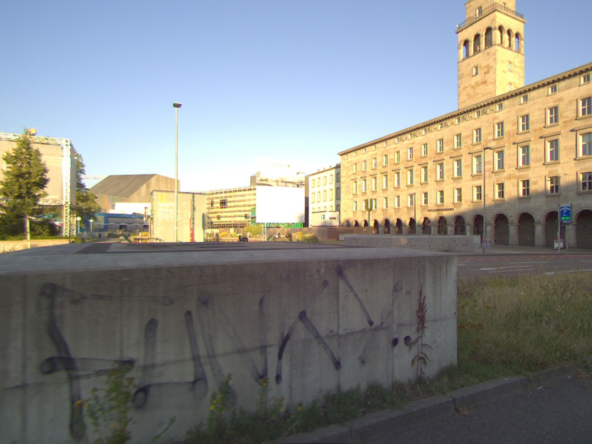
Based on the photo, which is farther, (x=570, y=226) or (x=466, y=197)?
(x=466, y=197)

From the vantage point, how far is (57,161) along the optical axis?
30.8 metres

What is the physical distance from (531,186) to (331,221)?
118 ft

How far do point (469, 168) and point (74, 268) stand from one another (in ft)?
193

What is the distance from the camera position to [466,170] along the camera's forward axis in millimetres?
54142

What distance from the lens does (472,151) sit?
53216 millimetres

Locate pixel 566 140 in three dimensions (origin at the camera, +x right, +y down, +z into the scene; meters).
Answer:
(31.78, -9.20, 40.95)

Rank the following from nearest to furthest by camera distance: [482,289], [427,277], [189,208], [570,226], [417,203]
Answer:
[427,277], [482,289], [189,208], [570,226], [417,203]

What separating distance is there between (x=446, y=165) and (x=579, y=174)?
1806cm

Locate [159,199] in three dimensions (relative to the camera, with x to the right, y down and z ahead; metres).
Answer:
(-9.03, -1.43, 24.89)

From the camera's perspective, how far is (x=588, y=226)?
138ft

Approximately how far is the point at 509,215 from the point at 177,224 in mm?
43458

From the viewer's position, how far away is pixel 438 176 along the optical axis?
5906 centimetres

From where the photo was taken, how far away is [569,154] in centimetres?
4116

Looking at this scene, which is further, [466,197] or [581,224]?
[466,197]

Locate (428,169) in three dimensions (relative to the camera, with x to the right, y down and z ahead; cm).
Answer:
(2282, -864, 6132)

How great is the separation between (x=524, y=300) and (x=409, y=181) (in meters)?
62.9

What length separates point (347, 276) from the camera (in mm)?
2865

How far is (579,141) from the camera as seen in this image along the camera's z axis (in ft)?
132

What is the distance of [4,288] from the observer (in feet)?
33.9

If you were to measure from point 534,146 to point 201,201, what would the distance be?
42.4m

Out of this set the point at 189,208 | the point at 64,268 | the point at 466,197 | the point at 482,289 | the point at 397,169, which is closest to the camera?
the point at 64,268
